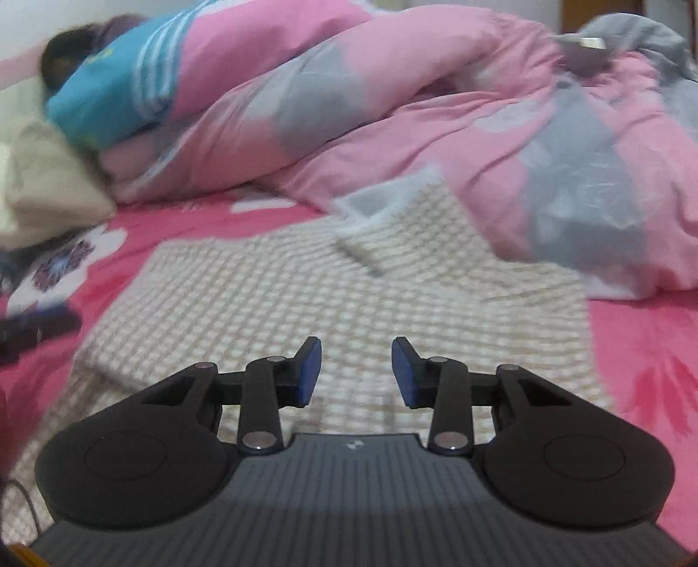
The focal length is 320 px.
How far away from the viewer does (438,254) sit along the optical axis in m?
0.304

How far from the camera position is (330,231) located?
1.190ft

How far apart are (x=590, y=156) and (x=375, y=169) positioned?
266 millimetres

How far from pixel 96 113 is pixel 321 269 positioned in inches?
18.83

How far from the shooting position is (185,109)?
39.4 centimetres

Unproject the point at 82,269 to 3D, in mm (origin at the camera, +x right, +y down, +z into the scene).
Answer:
(-400, 1, 354)

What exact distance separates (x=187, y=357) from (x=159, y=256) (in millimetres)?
168

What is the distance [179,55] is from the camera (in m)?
0.337

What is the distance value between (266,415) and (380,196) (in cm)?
31.7

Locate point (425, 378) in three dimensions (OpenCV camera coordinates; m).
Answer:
(0.021, 0.032, 0.090)

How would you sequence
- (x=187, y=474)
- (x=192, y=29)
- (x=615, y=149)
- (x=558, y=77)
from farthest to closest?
(x=558, y=77), (x=192, y=29), (x=615, y=149), (x=187, y=474)

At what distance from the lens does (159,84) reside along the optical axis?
0.344m

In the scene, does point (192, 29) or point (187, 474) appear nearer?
point (187, 474)

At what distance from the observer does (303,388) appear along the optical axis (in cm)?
8.9

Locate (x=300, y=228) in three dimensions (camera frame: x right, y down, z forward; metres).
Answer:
(-0.062, -0.046, 0.370)

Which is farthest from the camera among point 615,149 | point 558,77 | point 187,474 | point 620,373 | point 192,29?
point 558,77

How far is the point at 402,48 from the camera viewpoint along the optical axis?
1.307 feet

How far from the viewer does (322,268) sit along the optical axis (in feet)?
0.992

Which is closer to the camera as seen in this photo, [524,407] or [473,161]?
[524,407]

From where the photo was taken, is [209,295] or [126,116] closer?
[209,295]

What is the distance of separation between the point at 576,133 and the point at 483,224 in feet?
0.617

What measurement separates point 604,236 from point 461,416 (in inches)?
12.10

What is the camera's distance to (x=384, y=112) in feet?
1.380
